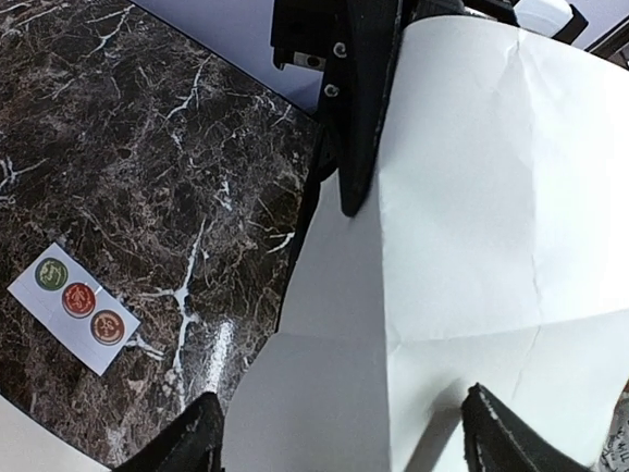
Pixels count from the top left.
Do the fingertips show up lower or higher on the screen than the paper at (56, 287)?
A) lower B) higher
A) lower

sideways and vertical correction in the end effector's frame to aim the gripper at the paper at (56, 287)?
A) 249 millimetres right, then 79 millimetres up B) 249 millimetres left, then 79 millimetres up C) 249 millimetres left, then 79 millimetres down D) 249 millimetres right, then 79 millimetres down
C) 249 millimetres left, then 79 millimetres down

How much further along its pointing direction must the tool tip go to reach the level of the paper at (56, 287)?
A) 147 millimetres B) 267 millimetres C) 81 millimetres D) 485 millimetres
A) 147 millimetres

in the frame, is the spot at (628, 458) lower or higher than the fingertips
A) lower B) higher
A) lower

